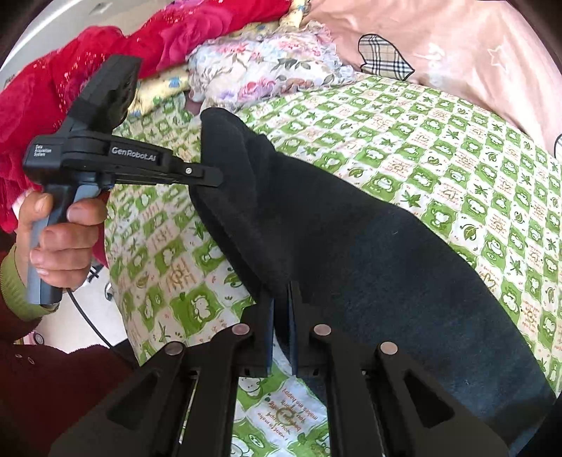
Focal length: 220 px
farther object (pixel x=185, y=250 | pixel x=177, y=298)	Pixel x=185, y=250
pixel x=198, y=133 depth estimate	0.424 metres
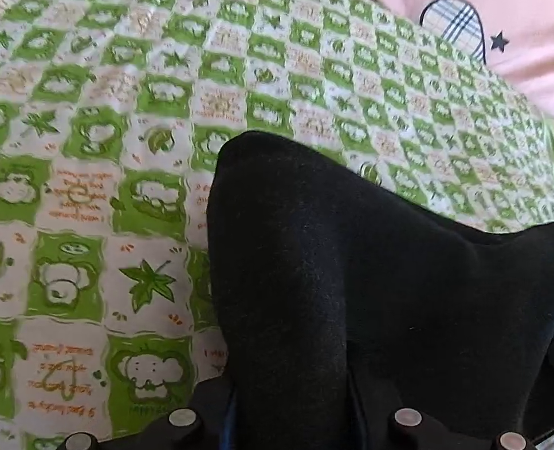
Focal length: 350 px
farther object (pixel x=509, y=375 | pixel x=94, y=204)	Pixel x=94, y=204
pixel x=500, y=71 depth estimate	0.561 metres
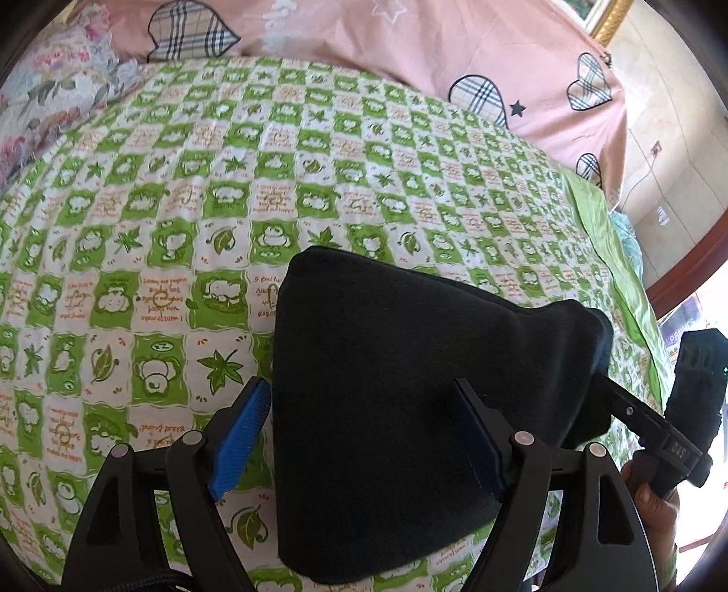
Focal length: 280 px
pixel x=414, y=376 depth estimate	0.122 metres
